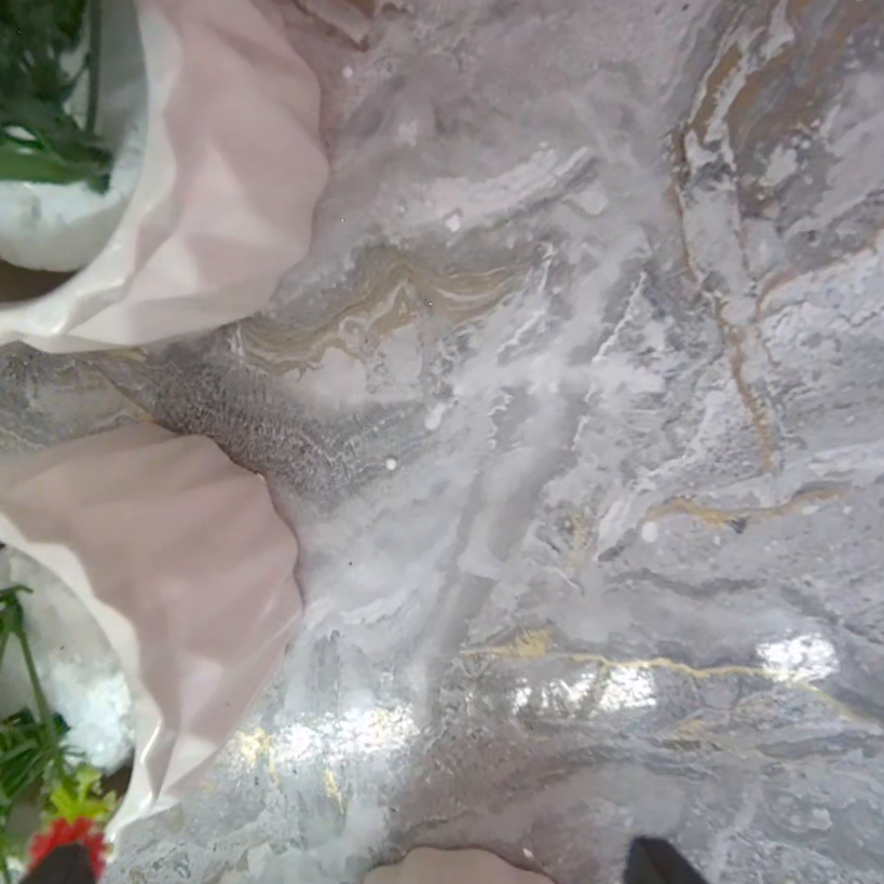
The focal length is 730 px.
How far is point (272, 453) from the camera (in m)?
0.217
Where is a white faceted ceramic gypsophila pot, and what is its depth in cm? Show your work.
Location: (178, 256)
Endpoints: (21, 341), (267, 14)
Apparent span = √((267 - 21)² + (341 - 14)²) = 409 px
Actual span ≈ 8.3 cm
Depth = focal length · actual span / apparent span = 730 · 8.3 / 409 = 14.8 cm
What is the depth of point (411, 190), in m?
0.189
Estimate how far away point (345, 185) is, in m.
0.194
